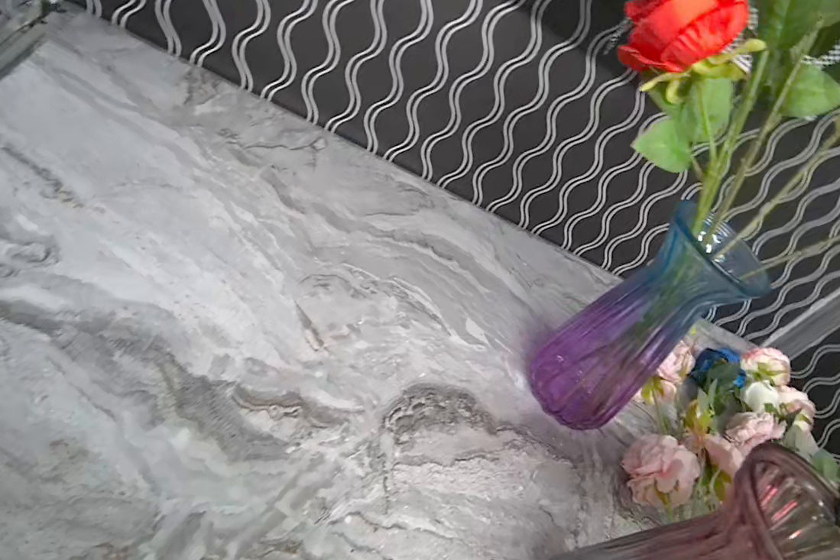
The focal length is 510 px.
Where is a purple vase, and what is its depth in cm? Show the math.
Position in the image: (604, 351)
Opposite edges: (556, 419), (719, 252)
Size in pixels = sqrt((719 - 556)**2 + (419 - 252)**2) = 233 px
True size ~ 21.7 cm
Depth = focal length * true size / size in pixels = 510 * 21.7 / 233 = 47.5 cm
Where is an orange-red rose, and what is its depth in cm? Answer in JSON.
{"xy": [691, 14], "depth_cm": 31.0}
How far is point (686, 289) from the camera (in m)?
0.423
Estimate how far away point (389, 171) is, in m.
0.662
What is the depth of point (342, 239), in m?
0.542
